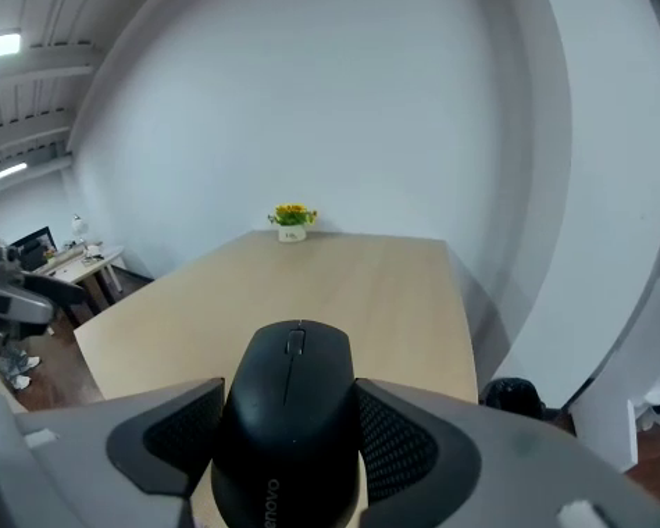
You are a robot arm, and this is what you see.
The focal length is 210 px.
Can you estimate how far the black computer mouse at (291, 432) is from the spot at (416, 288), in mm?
Approx. 536 millimeters.
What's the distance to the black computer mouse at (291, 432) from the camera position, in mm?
Approx. 74 millimeters.
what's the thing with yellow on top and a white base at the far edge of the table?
it's a small potted plant with yellow flowers.
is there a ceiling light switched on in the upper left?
yes, there's a lit ceiling light up there.
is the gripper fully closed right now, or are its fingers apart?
its fingers are apart, held open around the object between them.
